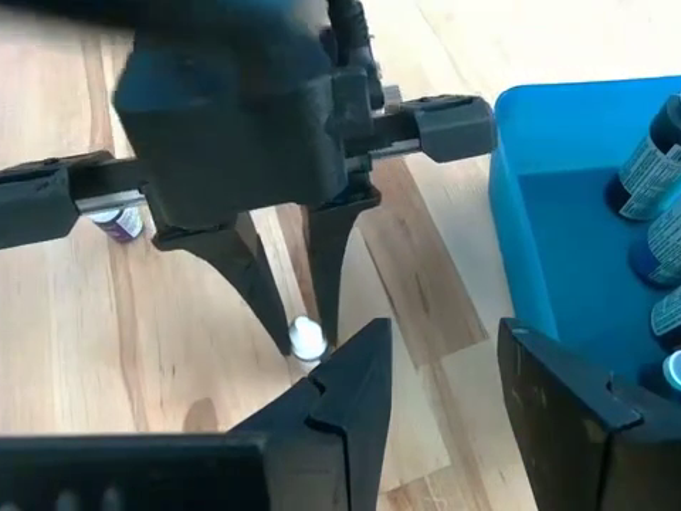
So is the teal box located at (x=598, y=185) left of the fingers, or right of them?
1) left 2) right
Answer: 2
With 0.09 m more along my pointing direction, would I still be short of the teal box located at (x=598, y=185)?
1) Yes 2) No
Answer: 1
